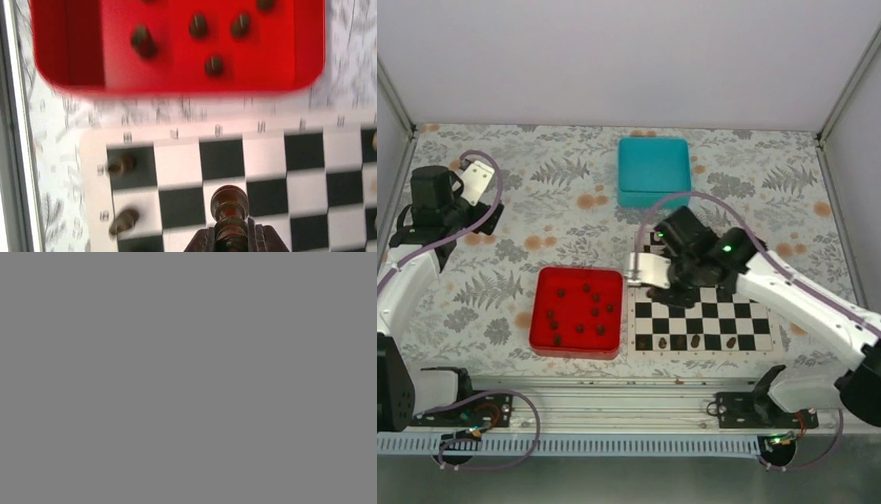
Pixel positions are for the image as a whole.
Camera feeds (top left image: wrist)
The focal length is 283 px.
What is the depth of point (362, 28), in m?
0.256
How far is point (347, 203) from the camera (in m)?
0.261
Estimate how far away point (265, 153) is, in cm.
24.6
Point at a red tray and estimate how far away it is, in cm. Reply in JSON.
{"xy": [82, 48], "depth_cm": 21.8}
